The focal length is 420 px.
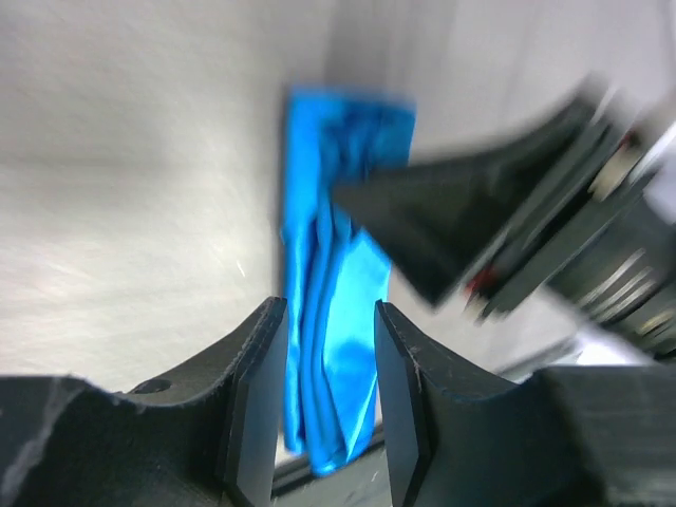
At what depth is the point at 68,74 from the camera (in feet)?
0.51

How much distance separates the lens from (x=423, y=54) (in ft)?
0.85

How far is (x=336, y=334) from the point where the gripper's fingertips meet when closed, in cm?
13.4

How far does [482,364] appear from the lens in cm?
49.3

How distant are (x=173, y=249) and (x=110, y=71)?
8.4 centimetres

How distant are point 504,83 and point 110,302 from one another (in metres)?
0.31

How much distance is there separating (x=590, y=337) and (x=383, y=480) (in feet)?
1.64

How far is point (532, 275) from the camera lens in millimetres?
163

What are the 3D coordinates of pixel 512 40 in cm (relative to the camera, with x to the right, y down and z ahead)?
(12.9, -16.0, 30.4)

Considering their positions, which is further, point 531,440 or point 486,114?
point 486,114

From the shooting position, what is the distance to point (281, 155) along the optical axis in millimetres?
225

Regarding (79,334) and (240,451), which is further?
(79,334)

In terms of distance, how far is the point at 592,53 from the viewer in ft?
1.24

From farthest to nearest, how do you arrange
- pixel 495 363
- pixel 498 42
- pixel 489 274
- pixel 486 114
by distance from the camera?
1. pixel 495 363
2. pixel 486 114
3. pixel 498 42
4. pixel 489 274

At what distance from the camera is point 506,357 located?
53.0cm

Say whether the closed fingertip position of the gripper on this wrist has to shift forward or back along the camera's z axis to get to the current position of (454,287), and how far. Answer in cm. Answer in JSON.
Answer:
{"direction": "forward", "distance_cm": 3.3}

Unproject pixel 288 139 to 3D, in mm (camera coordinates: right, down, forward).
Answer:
(-26, -59, 211)

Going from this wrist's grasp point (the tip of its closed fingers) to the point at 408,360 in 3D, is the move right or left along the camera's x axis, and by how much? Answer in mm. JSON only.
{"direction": "right", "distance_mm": 18}

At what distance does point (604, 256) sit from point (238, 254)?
6.88 inches

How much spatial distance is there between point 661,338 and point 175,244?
216mm

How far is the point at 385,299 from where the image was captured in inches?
11.82

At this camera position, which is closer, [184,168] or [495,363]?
[184,168]

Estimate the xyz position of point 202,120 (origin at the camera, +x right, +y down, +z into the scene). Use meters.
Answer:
(-0.064, -0.063, 0.193)

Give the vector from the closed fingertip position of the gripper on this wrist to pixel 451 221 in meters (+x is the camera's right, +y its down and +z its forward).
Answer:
(0.053, -0.033, 0.032)

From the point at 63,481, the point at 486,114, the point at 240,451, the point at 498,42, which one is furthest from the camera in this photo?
the point at 486,114

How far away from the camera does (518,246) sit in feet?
0.54

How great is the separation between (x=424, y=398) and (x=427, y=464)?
0.034ft
